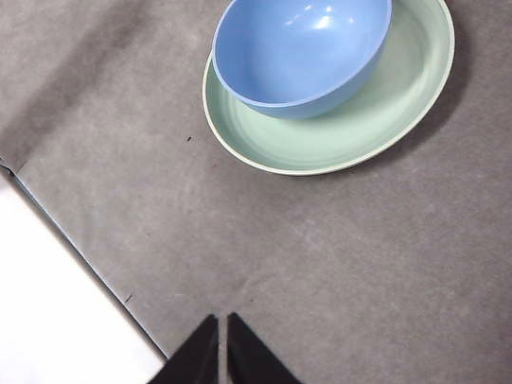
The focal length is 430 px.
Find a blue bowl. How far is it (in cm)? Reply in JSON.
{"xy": [303, 49], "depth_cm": 37.4}
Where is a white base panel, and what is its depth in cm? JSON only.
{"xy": [14, 322], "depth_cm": 41.8}
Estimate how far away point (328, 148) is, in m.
0.339
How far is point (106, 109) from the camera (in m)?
0.460
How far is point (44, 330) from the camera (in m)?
0.400
